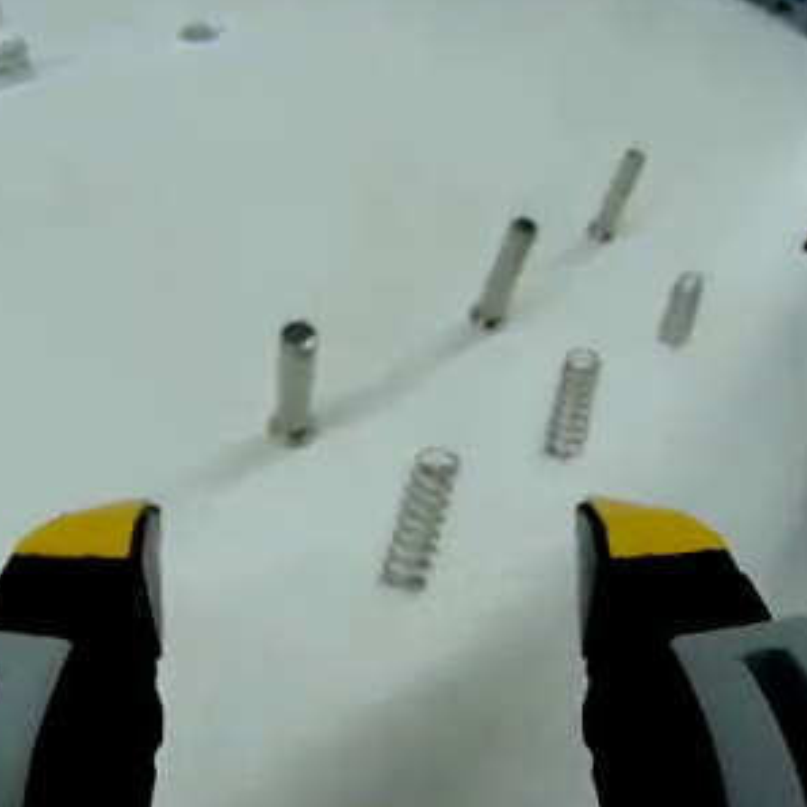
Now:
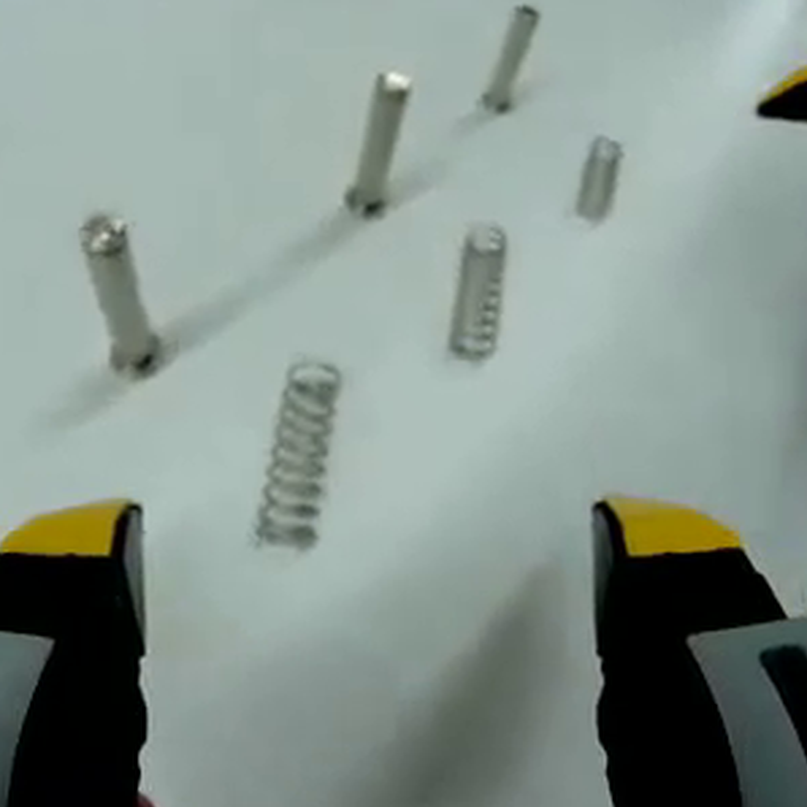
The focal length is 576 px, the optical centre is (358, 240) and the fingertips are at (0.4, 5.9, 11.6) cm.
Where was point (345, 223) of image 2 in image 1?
[468, 334]
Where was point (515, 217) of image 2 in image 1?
[608, 340]
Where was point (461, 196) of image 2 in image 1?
[566, 318]
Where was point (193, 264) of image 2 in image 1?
[342, 352]
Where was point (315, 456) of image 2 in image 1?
[432, 523]
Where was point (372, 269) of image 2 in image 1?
[488, 376]
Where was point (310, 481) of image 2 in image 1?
[427, 542]
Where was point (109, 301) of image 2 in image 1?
[283, 386]
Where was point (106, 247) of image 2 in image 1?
[304, 351]
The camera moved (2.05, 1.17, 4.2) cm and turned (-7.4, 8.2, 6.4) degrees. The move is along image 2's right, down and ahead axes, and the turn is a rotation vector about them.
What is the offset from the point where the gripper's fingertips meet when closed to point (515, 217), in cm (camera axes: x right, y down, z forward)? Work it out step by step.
Same point in image 1: (608, 340)
Lens distortion: too large to triangulate
Depth ~ 23.9 cm
Right of the camera ~ 6.7 cm
Down from the camera ~ -1.0 cm
From the fingertips = (right, down, depth) - fingertips = (6.7, -1.0, 23.9) - (0.4, 5.9, 11.6) = (6.3, -6.9, 12.3) cm
Between the fingers? no
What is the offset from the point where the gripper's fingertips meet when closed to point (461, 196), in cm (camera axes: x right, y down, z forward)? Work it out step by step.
Same point in image 1: (566, 318)
Lens distortion: too large to triangulate
Depth ~ 24.3 cm
Right of the camera = (x - centre x) * depth / focal length = (461 - 358) * 24.3 / 576 = 4.3 cm
Down from the camera = (y - centre y) * depth / focal length = (196 - 240) * 24.3 / 576 = -1.9 cm
From the fingertips = (right, down, depth) - fingertips = (4.3, -1.9, 24.3) - (0.4, 5.9, 11.6) = (3.9, -7.8, 12.7) cm
Between the fingers? no
